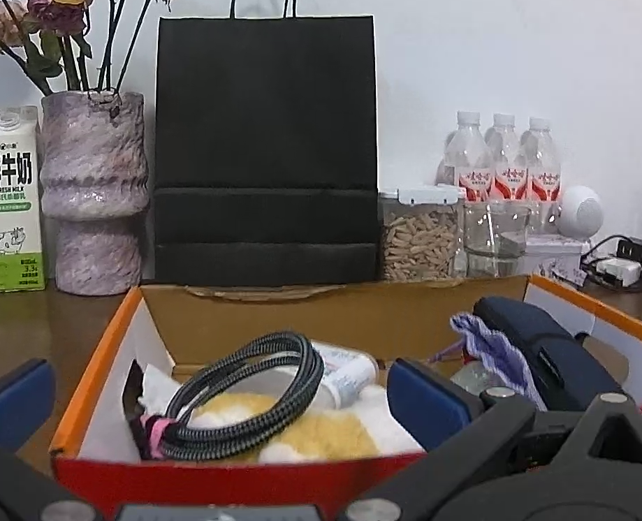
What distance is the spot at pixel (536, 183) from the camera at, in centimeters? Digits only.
70.1

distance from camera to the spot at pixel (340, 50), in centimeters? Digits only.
55.9

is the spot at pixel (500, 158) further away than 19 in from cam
Yes.

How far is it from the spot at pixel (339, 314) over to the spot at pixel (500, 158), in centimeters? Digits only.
43.1

